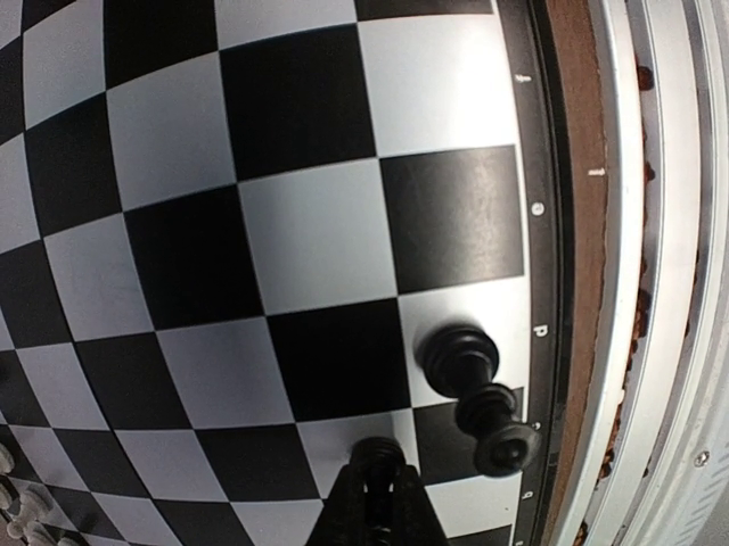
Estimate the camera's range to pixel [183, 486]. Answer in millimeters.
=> 105 mm
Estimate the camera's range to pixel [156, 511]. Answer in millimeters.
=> 109 mm
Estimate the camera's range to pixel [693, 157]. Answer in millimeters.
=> 96 mm
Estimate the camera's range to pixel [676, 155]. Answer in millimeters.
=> 96 mm
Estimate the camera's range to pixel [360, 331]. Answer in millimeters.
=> 90 mm
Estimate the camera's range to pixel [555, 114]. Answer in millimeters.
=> 78 mm
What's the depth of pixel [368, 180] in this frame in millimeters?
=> 80 mm
